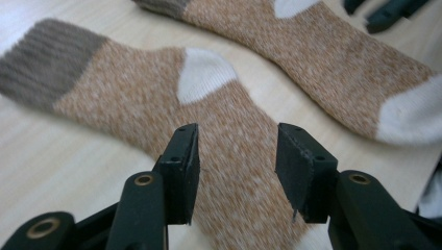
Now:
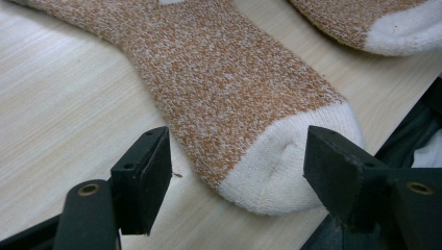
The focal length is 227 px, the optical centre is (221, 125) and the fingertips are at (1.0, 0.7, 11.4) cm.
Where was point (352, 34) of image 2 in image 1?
[364, 126]
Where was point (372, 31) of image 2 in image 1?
[381, 122]
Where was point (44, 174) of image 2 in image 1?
out of view
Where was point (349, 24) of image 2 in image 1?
[359, 114]
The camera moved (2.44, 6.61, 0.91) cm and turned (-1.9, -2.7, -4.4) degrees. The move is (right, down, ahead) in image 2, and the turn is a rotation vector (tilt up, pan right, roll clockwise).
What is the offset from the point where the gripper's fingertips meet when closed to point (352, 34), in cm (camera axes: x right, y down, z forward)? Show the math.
Match in image 1: (364, 126)
Lens distortion: small
Without the rotation = (364, 126) rotated by (1.9, 2.7, 4.4) degrees = (379, 130)
Parallax in y = 130 - 34 = 96 px
Pixels from centre = 130 - 125 = 5 px
Depth = (focal length * move down - pixels from centre * move ahead) / parallax = (227 * 6.61 - 5 * 0.91) / 96 = (1500.47 - 4.55) / 96 = 1495.92 / 96 = 15.6 cm
Right of the camera = (x - centre x) * depth / focal length = (352 - 221) * 15.6 / 227 = 9.0 cm
Down from the camera = (y - centre y) * depth / focal length = (34 - 125) * 15.6 / 227 = -6.3 cm
Offset = (right, down, depth) - fingertips = (9.0, -6.3, 15.6) - (1.0, 0.7, 11.4) = (8.0, -7.0, 4.2) cm
Between the fingers? no
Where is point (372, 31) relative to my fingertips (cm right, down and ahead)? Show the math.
Match in image 1: (381, 122)
Lens distortion: small
Without the rotation = (381, 122) rotated by (1.9, 2.7, 4.4) degrees = (398, 127)
Parallax in y = 127 - 31 = 96 px
Pixels from centre = 127 - 125 = 2 px
Depth = (focal length * move down - pixels from centre * move ahead) / parallax = (227 * 6.61 - 2 * 0.91) / 96 = (1500.47 - 1.82) / 96 = 1498.65 / 96 = 15.6 cm
Right of the camera = (x - centre x) * depth / focal length = (372 - 221) * 15.6 / 227 = 10.4 cm
Down from the camera = (y - centre y) * depth / focal length = (31 - 125) * 15.6 / 227 = -6.5 cm
Offset = (right, down, depth) - fingertips = (10.4, -6.5, 15.6) - (1.0, 0.7, 11.4) = (9.4, -7.2, 4.2) cm
Between the fingers? no
